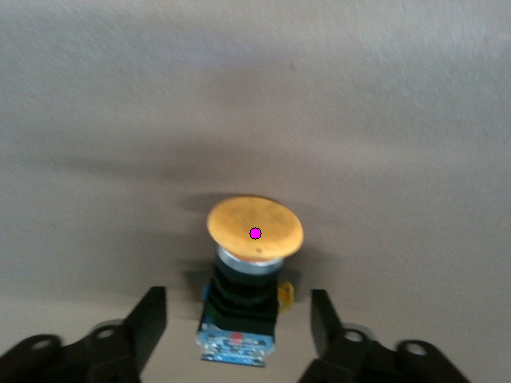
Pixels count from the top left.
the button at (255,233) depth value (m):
0.119
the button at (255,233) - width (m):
0.039
